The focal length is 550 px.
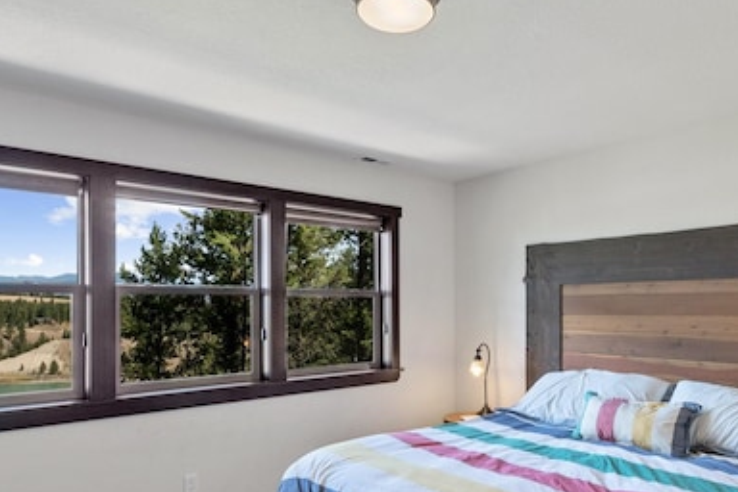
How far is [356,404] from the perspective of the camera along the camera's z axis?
394cm

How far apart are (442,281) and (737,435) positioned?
8.47ft

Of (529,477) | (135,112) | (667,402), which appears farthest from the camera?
(135,112)

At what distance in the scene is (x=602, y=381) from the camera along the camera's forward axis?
3064 mm

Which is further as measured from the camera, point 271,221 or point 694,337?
point 271,221

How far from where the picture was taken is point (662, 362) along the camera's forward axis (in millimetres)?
3114

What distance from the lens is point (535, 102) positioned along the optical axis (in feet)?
9.43

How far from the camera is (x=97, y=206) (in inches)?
123

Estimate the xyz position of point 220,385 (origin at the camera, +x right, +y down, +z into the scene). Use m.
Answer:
(-0.92, 0.89, 3.49)

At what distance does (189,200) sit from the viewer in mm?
3502

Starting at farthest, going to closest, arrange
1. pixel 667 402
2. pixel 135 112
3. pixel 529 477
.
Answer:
1. pixel 135 112
2. pixel 667 402
3. pixel 529 477

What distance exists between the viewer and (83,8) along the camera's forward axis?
2.17 m

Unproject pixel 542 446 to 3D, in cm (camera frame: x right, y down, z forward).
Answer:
(85, 98, 250)

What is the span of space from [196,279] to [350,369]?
132cm

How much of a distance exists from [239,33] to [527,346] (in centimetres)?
283

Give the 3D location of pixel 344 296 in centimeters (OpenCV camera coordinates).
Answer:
(-17, 39, 411)

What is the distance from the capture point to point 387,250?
4311 mm

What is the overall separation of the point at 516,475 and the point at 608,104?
199 cm

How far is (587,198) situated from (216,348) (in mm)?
2677

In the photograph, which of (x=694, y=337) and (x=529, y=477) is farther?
(x=694, y=337)

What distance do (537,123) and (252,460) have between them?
2714mm

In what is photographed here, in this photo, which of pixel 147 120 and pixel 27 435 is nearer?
pixel 27 435

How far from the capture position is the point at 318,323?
4011 millimetres
